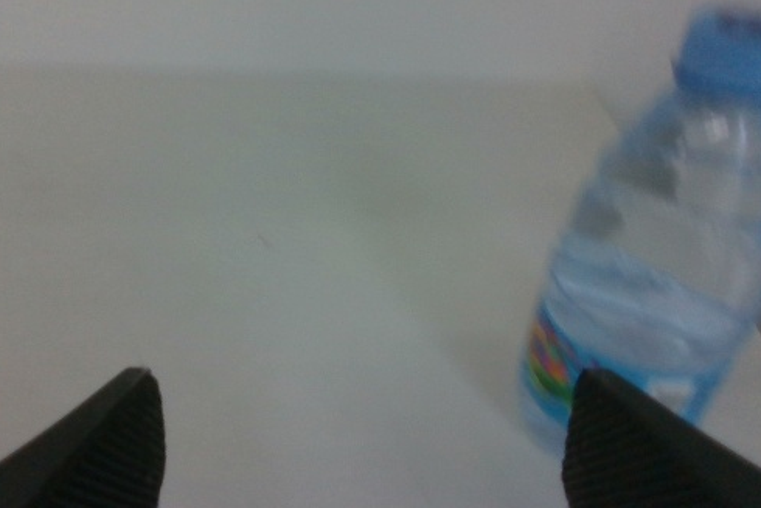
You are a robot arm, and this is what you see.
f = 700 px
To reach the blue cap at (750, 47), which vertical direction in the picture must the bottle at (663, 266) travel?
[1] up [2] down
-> [1]
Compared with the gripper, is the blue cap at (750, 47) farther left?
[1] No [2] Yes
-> [1]
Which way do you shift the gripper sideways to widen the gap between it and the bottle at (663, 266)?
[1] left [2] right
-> [1]
